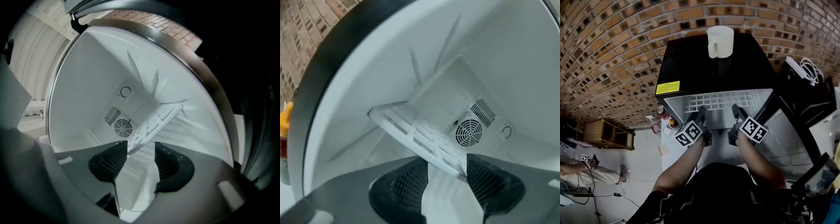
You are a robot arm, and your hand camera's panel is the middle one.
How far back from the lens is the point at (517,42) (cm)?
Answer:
7.8
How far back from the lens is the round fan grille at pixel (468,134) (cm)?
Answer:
24.1
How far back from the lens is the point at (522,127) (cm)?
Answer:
20.3
